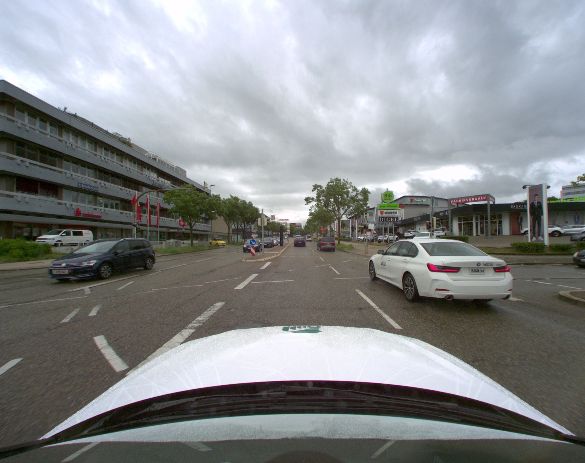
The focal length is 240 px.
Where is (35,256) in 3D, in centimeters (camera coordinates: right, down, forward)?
(-2221, 217, 2121)

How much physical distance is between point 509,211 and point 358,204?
22.4 metres

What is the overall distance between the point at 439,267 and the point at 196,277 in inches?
327

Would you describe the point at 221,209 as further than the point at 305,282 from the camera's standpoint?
Yes

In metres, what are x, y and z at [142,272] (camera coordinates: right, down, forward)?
(-7.13, 1.94, 11.49)

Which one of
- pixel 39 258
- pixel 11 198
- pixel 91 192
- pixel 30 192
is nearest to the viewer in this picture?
pixel 39 258

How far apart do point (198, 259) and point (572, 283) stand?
1947 centimetres

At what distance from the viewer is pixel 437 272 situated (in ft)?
14.5

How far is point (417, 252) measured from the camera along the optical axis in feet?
17.9

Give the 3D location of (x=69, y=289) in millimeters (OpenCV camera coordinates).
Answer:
(-7069, 1834, 7730)

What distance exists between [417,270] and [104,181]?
46.6 metres

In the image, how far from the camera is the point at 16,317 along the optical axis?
487 centimetres

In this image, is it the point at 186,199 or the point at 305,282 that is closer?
the point at 305,282

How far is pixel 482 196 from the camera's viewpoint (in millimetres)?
31166

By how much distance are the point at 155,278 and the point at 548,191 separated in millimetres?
28294

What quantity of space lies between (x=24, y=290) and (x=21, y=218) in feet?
86.7

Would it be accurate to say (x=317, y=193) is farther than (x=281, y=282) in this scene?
Yes

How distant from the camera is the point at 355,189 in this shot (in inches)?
1379

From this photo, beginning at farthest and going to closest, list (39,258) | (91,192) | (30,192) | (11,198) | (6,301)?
(91,192)
(30,192)
(11,198)
(39,258)
(6,301)

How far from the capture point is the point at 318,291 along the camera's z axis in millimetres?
6471

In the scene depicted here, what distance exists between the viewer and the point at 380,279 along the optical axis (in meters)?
7.49

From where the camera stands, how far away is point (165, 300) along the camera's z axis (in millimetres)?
5958

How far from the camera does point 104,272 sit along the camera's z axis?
32.0ft
